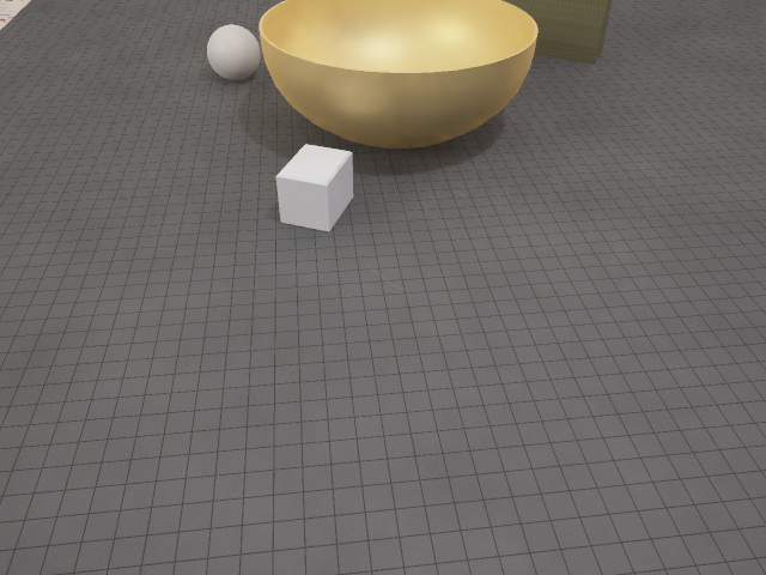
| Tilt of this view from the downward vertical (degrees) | 51 |
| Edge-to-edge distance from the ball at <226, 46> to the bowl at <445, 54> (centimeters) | 5 |
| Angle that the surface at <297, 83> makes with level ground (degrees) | 82 |
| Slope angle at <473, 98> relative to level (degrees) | 79 |
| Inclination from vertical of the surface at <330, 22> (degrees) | 15 |
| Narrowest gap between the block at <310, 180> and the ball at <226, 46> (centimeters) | 14 |
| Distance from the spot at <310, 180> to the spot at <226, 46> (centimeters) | 18 |
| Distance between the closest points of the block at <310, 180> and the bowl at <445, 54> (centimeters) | 2 |
